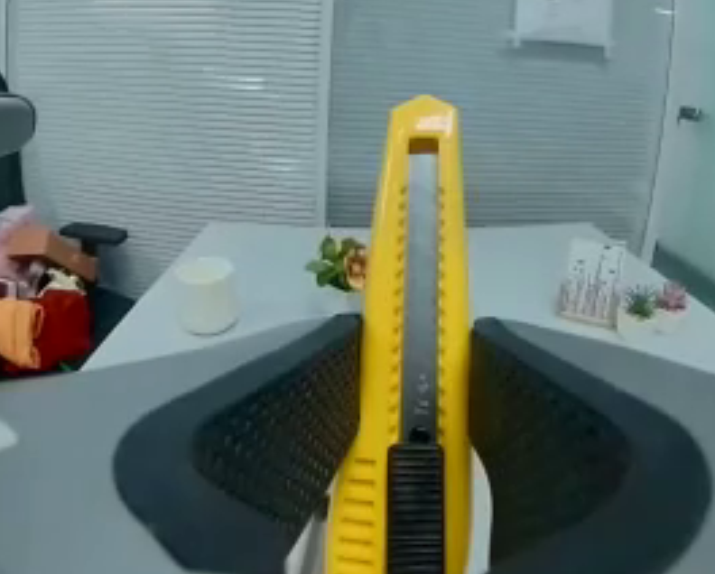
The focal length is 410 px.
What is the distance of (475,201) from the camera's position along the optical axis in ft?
3.712

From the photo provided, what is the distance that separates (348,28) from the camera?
35.90 inches

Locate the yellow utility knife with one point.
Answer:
[415, 250]

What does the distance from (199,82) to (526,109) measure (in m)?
0.917

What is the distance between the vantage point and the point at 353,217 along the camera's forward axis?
1177 mm

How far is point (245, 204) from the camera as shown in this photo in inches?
45.90

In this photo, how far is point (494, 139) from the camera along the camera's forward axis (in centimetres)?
103.5

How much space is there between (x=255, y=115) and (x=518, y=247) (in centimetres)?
75.8

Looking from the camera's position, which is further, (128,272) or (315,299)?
(128,272)

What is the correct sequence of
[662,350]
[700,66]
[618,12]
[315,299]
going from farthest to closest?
[700,66] > [618,12] > [315,299] > [662,350]

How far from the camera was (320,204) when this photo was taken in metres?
1.133

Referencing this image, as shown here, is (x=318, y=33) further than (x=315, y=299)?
Yes

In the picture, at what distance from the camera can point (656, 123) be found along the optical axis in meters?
0.972

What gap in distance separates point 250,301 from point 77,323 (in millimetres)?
626

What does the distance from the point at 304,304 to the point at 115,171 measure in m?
0.844

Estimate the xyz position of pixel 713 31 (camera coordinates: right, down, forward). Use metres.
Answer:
(1.159, -0.731, 0.834)

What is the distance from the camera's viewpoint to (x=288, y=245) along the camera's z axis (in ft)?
3.002

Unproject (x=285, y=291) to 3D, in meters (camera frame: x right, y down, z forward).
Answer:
(-0.125, 0.009, 0.747)
